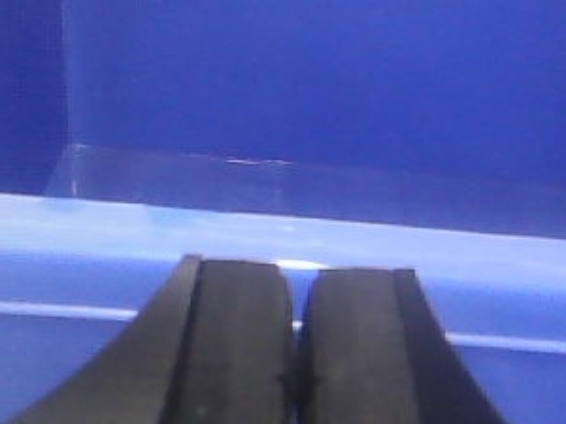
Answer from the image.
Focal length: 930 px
Prompt: The spot at column 370, row 413 or the spot at column 457, row 181: which one is farther away from the camera?
Response: The spot at column 457, row 181

Prompt: For my depth test, please say which of the spot at column 170, row 345 and the spot at column 523, row 351 is the farther object.
Response: The spot at column 523, row 351

Prompt: What's the range from the camera to the spot at column 93, row 212?
Response: 16.8 centimetres

Prompt: How far into the scene is the spot at column 465, row 283, counting from the camera?
Response: 16.2 centimetres

Prompt: Checking: how far is the spot at column 127, row 159 from my camera right now?
Response: 52.5 centimetres

